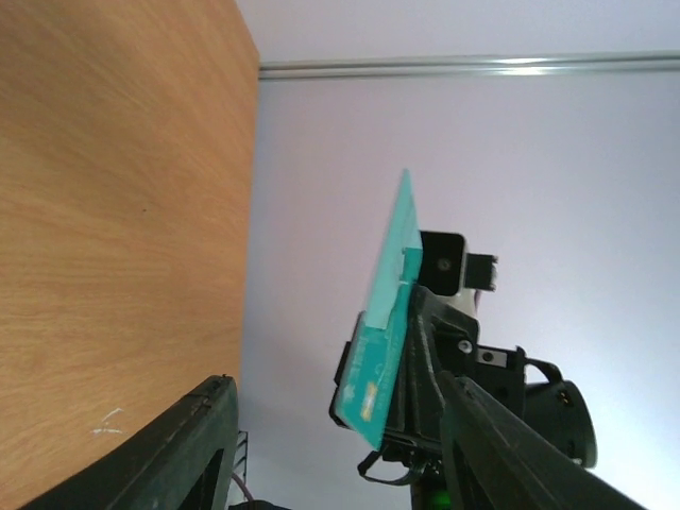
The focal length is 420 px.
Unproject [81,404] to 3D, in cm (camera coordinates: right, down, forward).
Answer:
(-21.4, 12.7, 34.5)

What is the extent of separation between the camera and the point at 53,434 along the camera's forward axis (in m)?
0.315

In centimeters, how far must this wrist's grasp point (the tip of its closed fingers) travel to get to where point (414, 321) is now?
7.7

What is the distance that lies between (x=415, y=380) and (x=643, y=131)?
855mm

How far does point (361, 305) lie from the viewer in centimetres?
78.3

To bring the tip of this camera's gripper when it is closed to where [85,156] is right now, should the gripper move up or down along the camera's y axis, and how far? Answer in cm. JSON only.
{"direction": "up", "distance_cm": 11.4}

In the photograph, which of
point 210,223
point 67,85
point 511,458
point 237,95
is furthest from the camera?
point 237,95

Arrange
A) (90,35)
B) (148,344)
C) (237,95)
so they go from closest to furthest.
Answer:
(90,35)
(148,344)
(237,95)

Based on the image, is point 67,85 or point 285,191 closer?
point 67,85

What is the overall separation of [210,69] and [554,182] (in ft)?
2.080

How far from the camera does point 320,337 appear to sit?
2.557 ft

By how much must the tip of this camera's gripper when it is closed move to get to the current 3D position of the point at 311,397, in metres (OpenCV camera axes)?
(-0.046, 0.236, 0.671)

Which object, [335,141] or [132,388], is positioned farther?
[335,141]

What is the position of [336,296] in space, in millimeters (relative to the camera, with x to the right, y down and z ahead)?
(-1, 85, 788)

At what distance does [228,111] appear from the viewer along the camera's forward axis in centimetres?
67.3

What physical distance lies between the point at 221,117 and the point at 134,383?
40.8cm

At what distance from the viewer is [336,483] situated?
29.33 inches

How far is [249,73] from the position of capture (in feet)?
2.526

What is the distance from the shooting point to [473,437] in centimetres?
7.9

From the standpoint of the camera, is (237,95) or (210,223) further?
(237,95)

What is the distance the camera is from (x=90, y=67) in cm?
35.1

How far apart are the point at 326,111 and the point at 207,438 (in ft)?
2.746

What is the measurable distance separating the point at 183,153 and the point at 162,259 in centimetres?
14.0

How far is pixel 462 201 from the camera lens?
794 mm

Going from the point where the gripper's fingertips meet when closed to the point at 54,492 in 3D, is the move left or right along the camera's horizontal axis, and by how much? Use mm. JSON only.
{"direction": "left", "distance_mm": 37}

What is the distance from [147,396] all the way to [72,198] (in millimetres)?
229

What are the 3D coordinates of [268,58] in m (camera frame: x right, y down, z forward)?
(-0.142, -0.400, 0.858)
